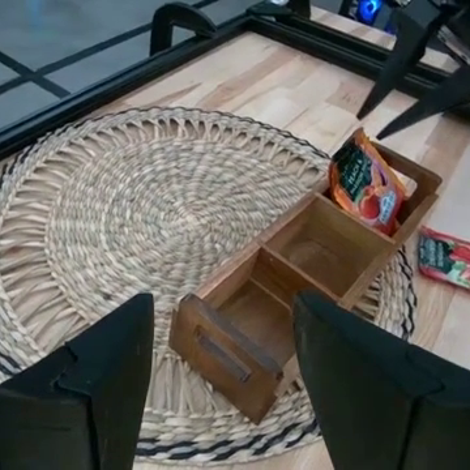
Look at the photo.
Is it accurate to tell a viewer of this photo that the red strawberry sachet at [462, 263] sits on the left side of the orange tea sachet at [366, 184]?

No.

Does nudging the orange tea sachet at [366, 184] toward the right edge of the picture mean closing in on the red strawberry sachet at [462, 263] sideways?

Yes.

